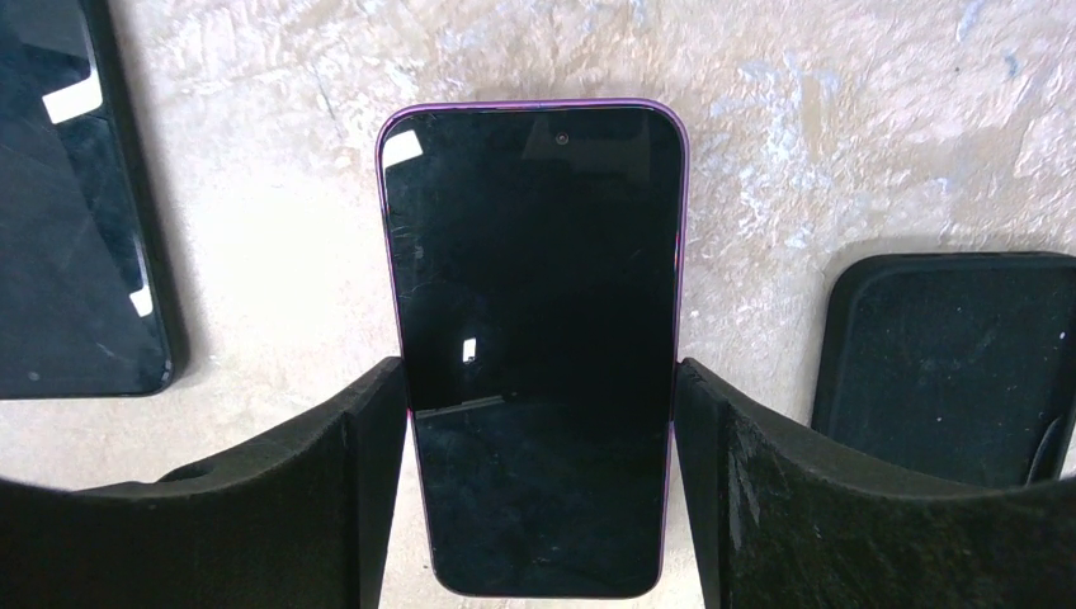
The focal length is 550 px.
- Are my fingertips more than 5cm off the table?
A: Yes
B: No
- B: No
